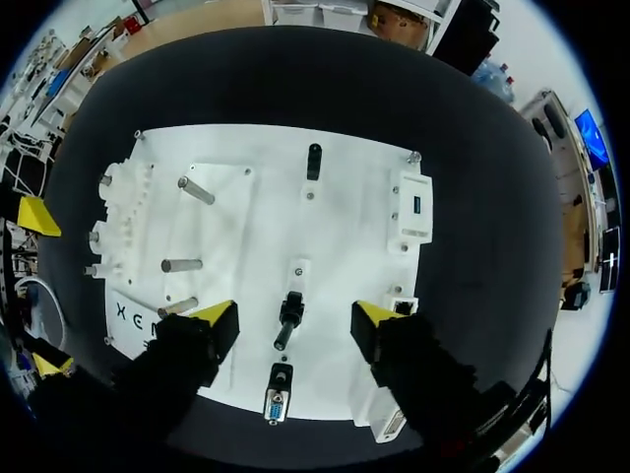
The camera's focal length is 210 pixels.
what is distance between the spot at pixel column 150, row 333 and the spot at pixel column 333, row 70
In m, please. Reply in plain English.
0.320 m or so.
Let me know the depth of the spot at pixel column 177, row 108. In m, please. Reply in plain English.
I'd estimate 0.171 m.
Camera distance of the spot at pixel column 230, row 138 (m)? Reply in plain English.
Close to 0.157 m.
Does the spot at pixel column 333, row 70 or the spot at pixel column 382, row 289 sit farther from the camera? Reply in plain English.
The more distant is the spot at pixel column 333, row 70.
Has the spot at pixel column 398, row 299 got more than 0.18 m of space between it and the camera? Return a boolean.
False
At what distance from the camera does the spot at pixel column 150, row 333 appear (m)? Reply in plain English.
Looks like 0.135 m.
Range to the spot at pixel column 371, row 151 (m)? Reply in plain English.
That's 0.154 m.
